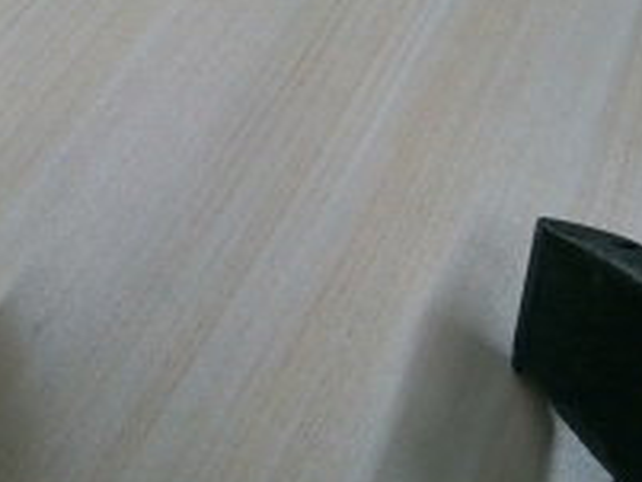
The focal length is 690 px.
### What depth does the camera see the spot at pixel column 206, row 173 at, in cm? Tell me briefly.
In camera coordinates, the spot at pixel column 206, row 173 has a depth of 11.7 centimeters.

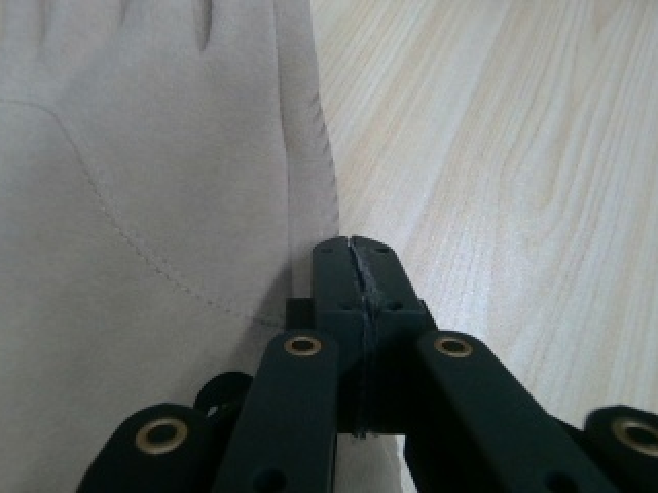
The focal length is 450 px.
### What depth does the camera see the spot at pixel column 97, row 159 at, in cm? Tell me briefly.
In camera coordinates, the spot at pixel column 97, row 159 has a depth of 10.8 centimeters.

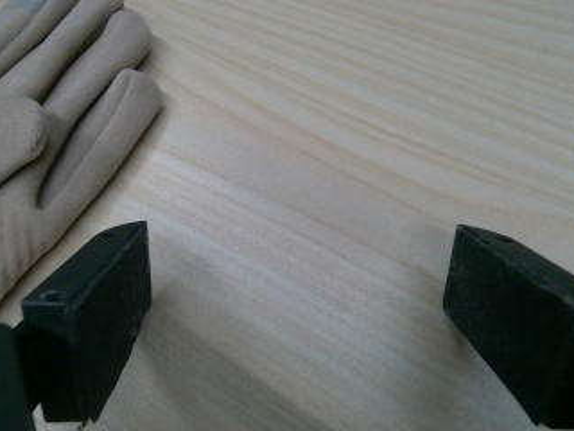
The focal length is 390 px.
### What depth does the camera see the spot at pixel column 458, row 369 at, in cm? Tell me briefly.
In camera coordinates, the spot at pixel column 458, row 369 has a depth of 10.1 centimeters.

